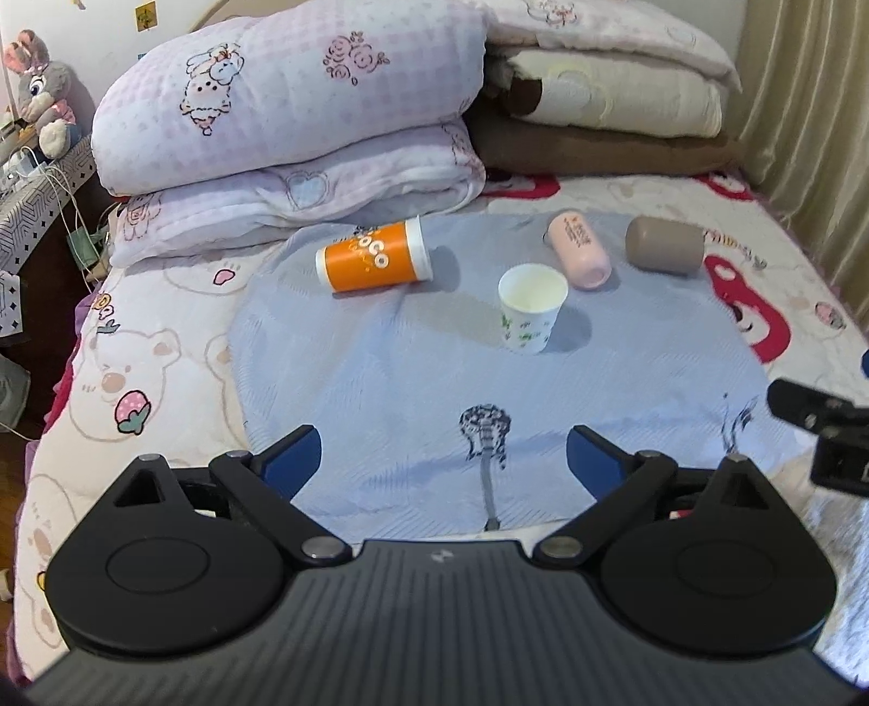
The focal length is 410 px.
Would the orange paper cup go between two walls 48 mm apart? No
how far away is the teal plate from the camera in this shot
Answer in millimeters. The camera can't see the teal plate from here.
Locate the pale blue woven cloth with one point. (423, 380)
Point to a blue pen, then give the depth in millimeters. I can't spot any blue pen.
